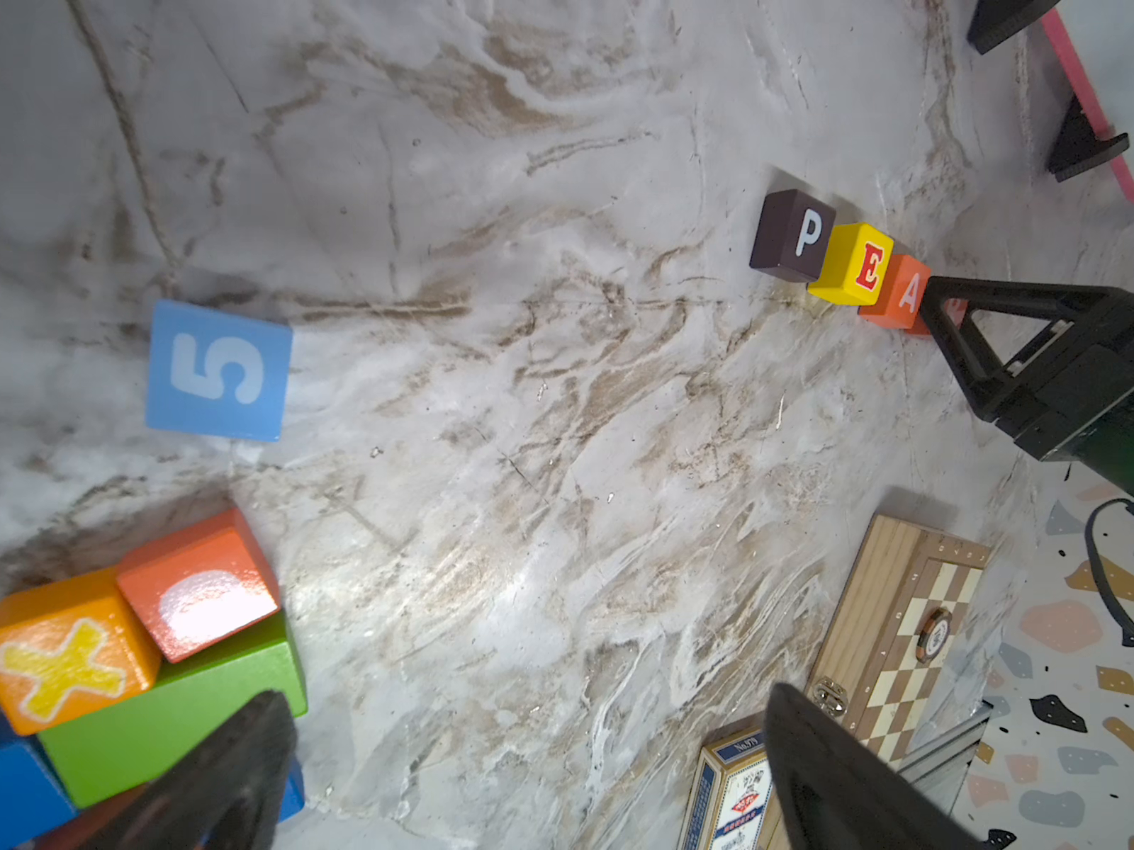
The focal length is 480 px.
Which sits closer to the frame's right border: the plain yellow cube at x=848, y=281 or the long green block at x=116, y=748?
The plain yellow cube.
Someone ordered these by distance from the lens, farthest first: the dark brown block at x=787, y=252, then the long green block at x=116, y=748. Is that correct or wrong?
Correct.
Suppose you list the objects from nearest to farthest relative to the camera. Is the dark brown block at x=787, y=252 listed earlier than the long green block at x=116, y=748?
No.
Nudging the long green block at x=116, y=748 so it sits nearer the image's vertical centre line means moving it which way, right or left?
Right.
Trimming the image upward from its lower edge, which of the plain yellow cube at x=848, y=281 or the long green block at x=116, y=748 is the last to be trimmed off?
The plain yellow cube.
